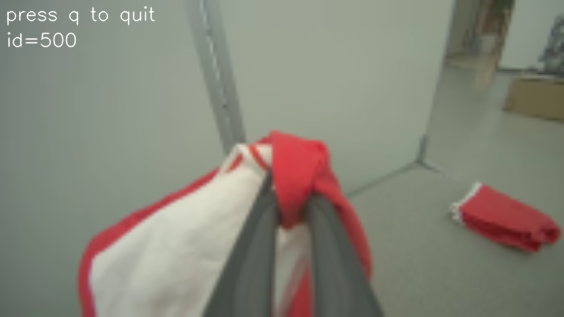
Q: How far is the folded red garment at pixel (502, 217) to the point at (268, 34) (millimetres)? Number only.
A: 676
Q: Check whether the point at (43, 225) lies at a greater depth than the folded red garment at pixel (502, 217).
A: Yes.
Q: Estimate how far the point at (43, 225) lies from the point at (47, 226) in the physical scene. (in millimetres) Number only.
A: 8
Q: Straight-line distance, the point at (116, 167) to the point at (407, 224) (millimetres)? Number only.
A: 700
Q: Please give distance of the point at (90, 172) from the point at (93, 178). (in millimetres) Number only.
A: 18
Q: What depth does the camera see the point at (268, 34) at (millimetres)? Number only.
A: 577
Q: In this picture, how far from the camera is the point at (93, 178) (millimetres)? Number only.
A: 505
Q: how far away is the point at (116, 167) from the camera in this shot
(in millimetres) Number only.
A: 520
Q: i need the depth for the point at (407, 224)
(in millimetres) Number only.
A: 475
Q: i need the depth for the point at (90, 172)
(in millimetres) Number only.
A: 497
